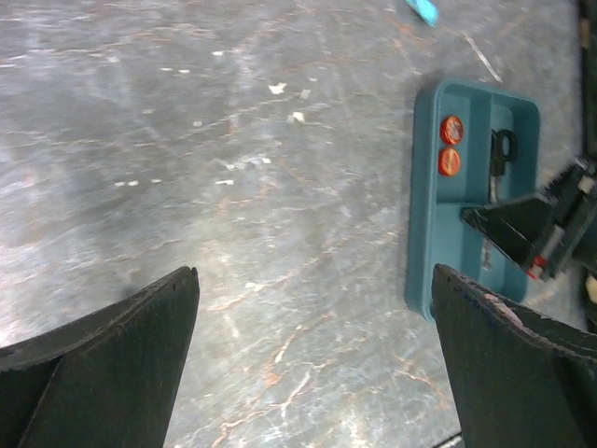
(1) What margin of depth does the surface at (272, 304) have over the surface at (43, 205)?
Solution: 7.4 cm
